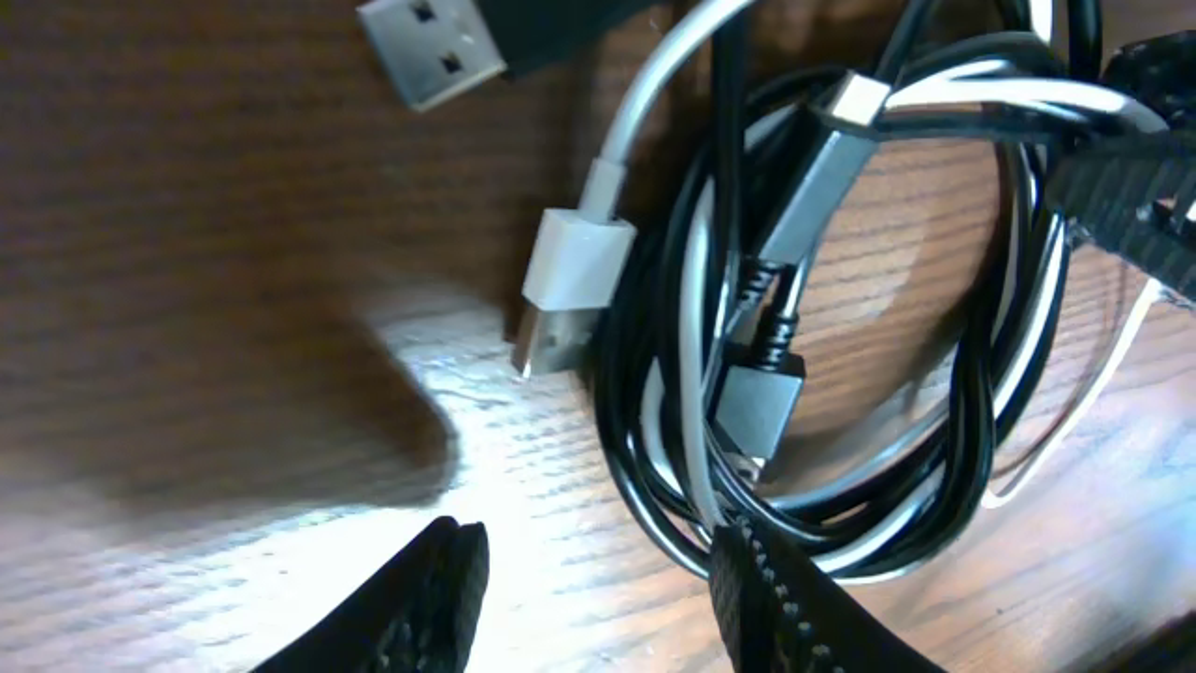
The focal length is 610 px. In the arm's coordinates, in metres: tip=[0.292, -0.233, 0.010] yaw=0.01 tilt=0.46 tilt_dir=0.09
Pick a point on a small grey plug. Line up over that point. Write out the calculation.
Small grey plug: at (759, 404)
Where the gripper would land: (548, 478)
Offset right in the image ≈ 0.034 m
Offset up in the image ≈ 0.015 m
Image right, in the arm's axes = (cos(yaw), sin(yaw)) = (cos(0.01), sin(0.01)) = (1.000, 0.010)
Image up, in the arm's axes = (-sin(yaw), cos(yaw)) = (-0.010, 1.000)
Move = offset right × image right + offset up × image up = 0.034 × (1.000, 0.010) + 0.015 × (-0.010, 1.000) = (0.034, 0.015) m
New position = tip + move = (0.292, -0.233) + (0.034, 0.015) = (0.326, -0.218) m
Length of the move = √(0.034² + 0.015²) = 0.037 m
Lined up before the move (within 0.02 m)? 0.037 ≥ 0.02, so no
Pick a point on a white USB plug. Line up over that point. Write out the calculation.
White USB plug: at (569, 281)
Where the gripper would land: (548, 478)
Offset right in the image ≈ 0.001 m
Offset up in the image ≈ 0.040 m
Image right, in the arm's axes = (cos(yaw), sin(yaw)) = (cos(0.01), sin(0.01)) = (1.000, 0.010)
Image up, in the arm's axes = (-sin(yaw), cos(yaw)) = (-0.010, 1.000)
Move = offset right × image right + offset up × image up = 0.001 × (1.000, 0.010) + 0.040 × (-0.010, 1.000) = (0.001, 0.040) m
New position = tip + move = (0.292, -0.233) + (0.001, 0.040) = (0.293, -0.193) m
Length of the move = √(0.001² + 0.040²) = 0.040 m
Lined up before the move (within 0.02 m)? 0.040 ≥ 0.02, so no
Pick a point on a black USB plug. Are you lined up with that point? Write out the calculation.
Black USB plug: at (434, 45)
Where the gripper would land: (548, 478)
Offset right in the image ≈ -0.014 m
Offset up in the image ≈ 0.071 m
Image right, in the arm's axes = (cos(yaw), sin(yaw)) = (cos(0.01), sin(0.01)) = (1.000, 0.010)
Image up, in the arm's axes = (-sin(yaw), cos(yaw)) = (-0.010, 1.000)
Move = offset right × image right + offset up × image up = -0.014 × (1.000, 0.010) + 0.071 × (-0.010, 1.000) = (-0.015, 0.071) m
New position = tip + move = (0.292, -0.233) + (-0.015, 0.071) = (0.277, -0.162) m
Length of the move = √((-0.015)² + 0.071²) = 0.073 m
Lined up (within 0.02 m)? 0.073 ≥ 0.02, so no
